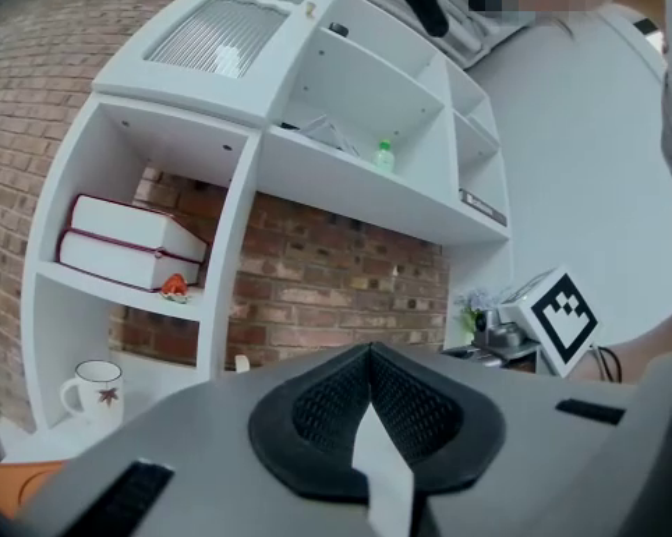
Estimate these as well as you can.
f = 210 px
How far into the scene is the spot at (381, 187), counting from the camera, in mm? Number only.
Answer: 373
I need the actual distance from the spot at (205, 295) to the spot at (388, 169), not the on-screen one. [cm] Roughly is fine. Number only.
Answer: 48
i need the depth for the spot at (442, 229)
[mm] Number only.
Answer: 538
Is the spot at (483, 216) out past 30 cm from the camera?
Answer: yes
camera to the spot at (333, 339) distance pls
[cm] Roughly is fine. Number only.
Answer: 61
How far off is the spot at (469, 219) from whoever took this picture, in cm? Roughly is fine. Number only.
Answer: 44
